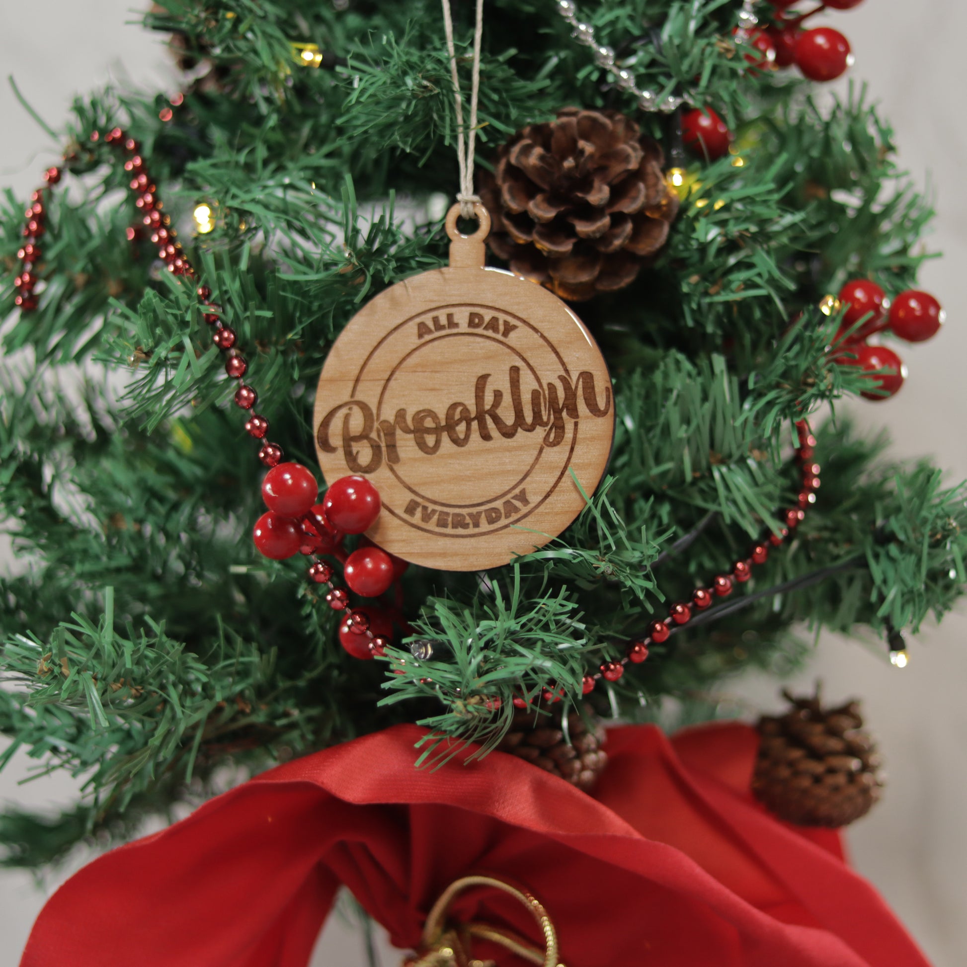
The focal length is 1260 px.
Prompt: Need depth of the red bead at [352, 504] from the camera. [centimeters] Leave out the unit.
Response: 30.3

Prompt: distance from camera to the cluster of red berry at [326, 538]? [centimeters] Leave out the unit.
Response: 31.5

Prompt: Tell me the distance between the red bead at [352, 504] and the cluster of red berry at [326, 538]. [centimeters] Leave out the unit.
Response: 1.7

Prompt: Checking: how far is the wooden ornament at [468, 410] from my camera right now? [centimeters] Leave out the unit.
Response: 31.3

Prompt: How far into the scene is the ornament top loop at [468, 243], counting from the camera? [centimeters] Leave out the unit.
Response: 32.1

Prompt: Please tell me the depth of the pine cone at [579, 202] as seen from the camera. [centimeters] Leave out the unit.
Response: 33.0

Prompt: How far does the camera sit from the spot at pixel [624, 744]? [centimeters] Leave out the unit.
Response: 37.5

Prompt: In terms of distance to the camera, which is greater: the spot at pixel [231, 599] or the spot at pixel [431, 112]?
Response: spot at pixel [231, 599]

